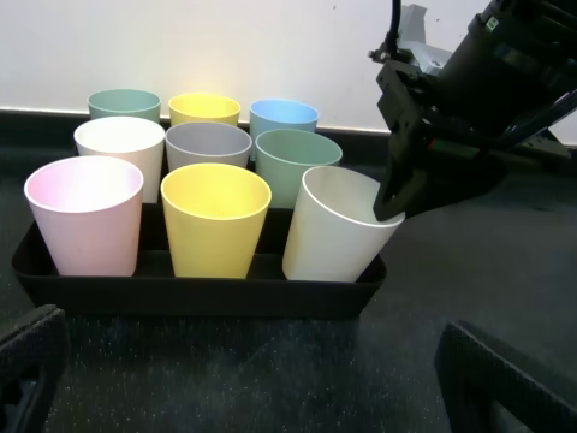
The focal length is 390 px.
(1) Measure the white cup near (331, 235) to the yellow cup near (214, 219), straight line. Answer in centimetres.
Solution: I get 7.7 centimetres.
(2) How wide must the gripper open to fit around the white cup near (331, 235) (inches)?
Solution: Around 2.5 inches across.
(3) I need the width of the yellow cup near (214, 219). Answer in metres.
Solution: Approximately 0.066 metres.
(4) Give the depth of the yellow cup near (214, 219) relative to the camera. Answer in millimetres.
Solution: 239 millimetres.
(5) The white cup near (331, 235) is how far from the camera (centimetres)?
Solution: Roughly 25.3 centimetres from the viewpoint.
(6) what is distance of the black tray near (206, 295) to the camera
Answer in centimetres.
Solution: 26.8 centimetres, roughly.
